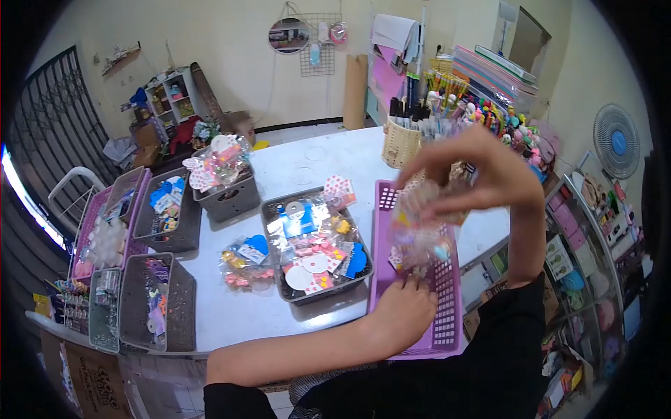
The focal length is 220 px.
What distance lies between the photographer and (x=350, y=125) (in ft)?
7.63

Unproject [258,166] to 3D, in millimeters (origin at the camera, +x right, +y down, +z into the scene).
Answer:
(-154, -81, 438)

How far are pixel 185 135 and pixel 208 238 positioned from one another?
6.284 feet

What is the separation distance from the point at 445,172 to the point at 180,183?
1.274 feet

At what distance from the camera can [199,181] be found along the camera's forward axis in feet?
0.97

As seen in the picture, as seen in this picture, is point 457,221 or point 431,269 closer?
point 457,221

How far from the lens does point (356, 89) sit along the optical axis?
2.07m

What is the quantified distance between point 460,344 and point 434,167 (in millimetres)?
205

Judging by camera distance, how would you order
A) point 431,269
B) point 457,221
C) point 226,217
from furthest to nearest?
point 226,217 → point 431,269 → point 457,221

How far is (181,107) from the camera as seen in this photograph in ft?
5.39

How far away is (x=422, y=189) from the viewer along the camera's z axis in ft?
0.53

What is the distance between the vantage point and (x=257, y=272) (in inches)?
10.83

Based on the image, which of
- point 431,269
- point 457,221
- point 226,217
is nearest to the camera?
point 457,221

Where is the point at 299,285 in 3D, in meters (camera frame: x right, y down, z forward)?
(-0.034, 0.087, 0.220)

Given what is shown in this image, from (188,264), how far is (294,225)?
209mm

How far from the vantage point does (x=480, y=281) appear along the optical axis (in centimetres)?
125.2

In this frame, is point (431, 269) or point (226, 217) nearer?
point (431, 269)

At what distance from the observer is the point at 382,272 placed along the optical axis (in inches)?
12.09

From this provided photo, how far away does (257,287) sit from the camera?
0.28 m

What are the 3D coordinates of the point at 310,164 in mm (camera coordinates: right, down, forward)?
(-42, -83, 441)

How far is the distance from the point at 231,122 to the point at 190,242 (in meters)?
2.08

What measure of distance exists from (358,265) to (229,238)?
0.22 metres
